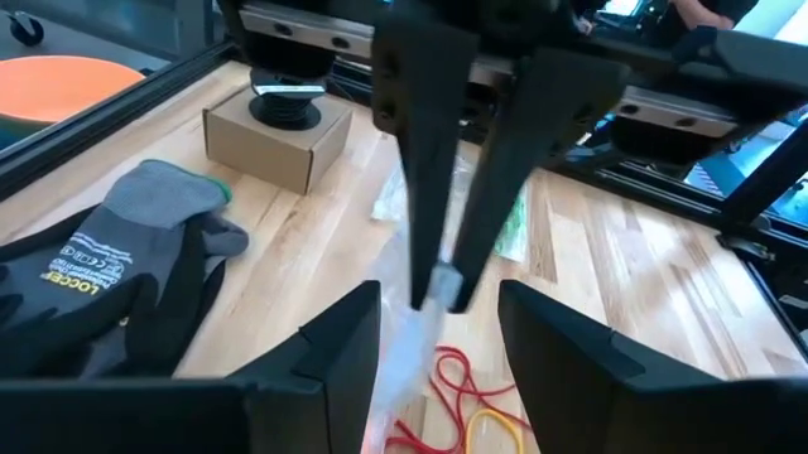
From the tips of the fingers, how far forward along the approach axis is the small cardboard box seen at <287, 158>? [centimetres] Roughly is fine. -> ~27 cm.
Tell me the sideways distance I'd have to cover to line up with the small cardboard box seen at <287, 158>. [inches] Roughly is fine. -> Left: 5 in.
